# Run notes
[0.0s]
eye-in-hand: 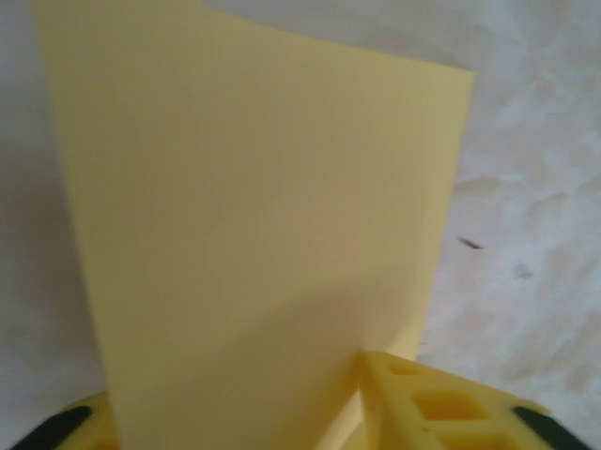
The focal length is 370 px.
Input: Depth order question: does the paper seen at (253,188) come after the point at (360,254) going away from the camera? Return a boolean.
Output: false
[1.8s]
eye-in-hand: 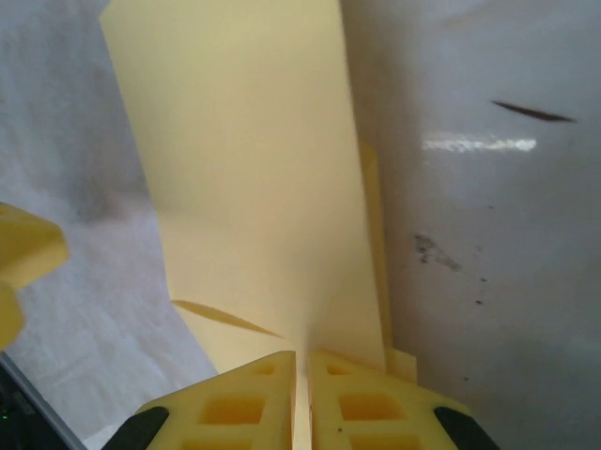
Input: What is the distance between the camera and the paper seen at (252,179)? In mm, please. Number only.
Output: 104
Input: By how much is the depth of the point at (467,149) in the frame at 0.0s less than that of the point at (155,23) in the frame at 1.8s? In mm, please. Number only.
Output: 20
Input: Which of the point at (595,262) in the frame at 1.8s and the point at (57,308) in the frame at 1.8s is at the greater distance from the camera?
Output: point at (57,308) in the frame at 1.8s
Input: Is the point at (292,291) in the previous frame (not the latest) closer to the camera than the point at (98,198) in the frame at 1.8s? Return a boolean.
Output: true
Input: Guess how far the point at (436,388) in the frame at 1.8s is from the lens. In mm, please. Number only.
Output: 85
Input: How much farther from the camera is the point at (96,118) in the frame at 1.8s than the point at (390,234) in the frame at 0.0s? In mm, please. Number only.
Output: 67
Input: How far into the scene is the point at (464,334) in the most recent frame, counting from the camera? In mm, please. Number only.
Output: 79
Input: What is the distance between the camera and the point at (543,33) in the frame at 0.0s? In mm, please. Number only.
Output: 95
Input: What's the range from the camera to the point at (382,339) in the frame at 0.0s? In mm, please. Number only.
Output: 102
